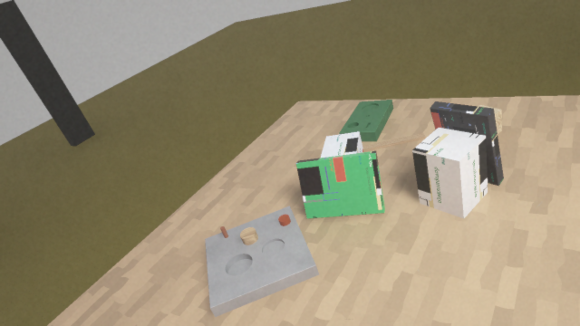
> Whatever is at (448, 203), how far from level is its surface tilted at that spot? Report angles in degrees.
90°.
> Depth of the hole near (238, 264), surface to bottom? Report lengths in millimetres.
10 mm.
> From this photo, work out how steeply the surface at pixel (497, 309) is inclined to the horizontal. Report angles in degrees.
0°.
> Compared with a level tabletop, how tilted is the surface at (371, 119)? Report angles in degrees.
2°.
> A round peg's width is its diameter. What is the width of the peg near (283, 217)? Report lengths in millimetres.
15 mm.
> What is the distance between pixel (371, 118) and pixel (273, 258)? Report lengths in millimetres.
344 mm.
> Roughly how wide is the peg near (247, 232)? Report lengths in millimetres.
22 mm.
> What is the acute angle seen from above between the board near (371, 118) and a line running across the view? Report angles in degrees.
64°.
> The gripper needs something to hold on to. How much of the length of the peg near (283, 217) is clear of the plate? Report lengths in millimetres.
8 mm.
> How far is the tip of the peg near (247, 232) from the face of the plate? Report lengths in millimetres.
11 mm.
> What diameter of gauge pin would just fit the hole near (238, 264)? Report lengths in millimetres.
35 mm.
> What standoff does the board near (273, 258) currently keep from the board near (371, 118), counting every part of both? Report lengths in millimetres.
197 mm.
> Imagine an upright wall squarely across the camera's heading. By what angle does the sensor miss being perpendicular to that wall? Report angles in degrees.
61°.
